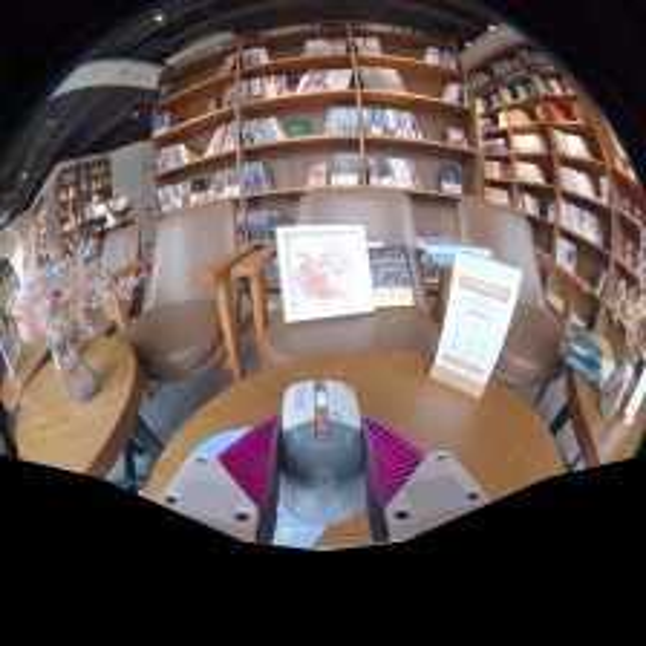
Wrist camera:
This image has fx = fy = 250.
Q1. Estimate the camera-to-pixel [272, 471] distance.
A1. 9.4 cm, roughly.

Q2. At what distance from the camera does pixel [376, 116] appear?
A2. The depth is 124.1 cm.

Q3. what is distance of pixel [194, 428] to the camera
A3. I'd estimate 31.8 cm.

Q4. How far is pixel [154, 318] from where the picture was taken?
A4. Roughly 83.6 cm from the viewpoint.

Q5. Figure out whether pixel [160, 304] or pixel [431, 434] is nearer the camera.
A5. The nearer one is pixel [431, 434].

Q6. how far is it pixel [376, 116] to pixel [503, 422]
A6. 181.0 cm or so.

